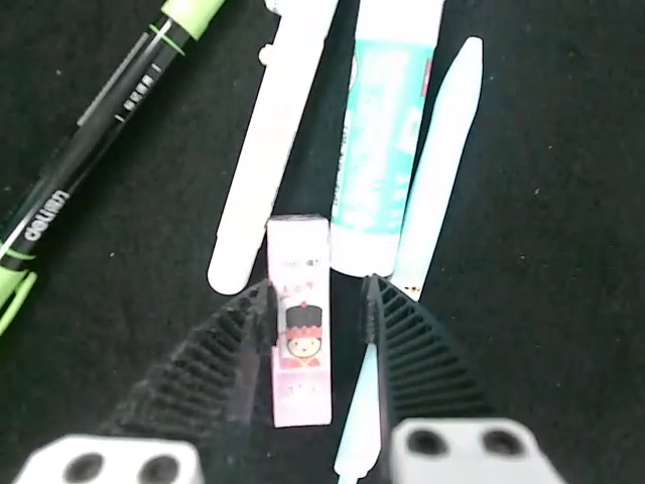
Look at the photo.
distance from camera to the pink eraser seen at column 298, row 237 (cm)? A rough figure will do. Roughly 13 cm.
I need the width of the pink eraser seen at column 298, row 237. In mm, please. Roughly 15 mm.
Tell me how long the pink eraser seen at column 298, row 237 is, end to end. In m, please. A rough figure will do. Roughly 0.06 m.
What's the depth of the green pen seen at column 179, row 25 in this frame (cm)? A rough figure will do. Roughly 11 cm.
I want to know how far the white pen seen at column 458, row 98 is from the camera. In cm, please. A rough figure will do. Roughly 12 cm.
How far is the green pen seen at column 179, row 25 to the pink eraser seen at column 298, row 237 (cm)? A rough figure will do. Roughly 6 cm.
